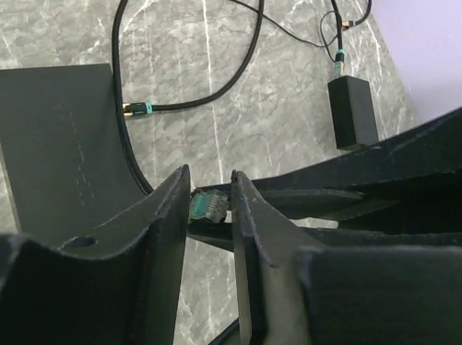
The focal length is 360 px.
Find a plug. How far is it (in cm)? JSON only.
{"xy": [205, 206], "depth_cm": 14.6}
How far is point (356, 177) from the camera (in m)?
0.134
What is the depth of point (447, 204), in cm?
12.6
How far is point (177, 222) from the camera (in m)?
0.122
